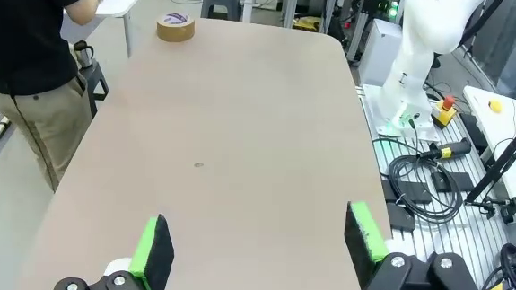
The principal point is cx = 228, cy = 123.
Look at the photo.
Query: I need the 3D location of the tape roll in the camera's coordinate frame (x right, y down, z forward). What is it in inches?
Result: -5.5, -10.2, 34.1
